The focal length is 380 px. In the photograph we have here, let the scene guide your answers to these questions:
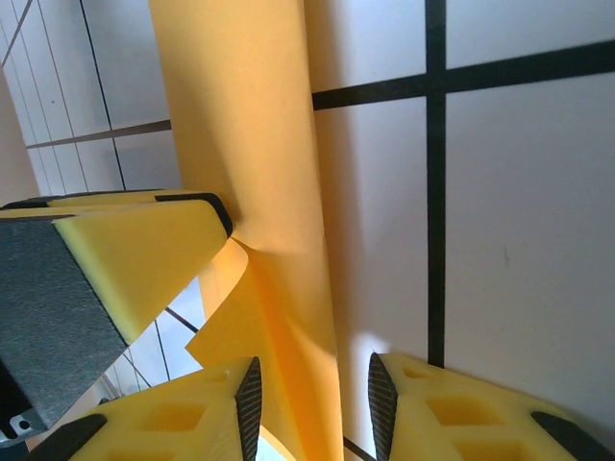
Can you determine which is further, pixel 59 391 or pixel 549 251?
pixel 59 391

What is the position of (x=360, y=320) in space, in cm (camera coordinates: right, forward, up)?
(1.4, 9.8, -2.2)

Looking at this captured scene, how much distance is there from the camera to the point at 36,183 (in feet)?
1.754

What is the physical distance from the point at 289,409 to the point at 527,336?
0.083 metres

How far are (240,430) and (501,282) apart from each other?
0.188ft

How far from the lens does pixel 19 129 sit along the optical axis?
513 mm

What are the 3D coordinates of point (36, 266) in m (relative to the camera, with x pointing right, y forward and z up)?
(-0.064, 0.089, -0.008)

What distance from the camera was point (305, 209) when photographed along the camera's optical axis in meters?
0.096

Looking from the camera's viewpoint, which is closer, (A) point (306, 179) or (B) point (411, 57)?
(B) point (411, 57)

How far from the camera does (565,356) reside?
6.2 centimetres

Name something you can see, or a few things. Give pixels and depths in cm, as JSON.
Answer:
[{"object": "sheet", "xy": [245, 115], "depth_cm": 10.7}]

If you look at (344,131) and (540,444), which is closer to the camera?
(540,444)

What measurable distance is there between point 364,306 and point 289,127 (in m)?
0.048

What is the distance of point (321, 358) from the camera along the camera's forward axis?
10.8 centimetres

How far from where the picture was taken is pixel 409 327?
0.283 feet

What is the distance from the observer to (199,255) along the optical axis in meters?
0.108

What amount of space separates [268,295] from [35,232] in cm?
6.4

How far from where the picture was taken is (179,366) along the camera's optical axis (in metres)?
0.232
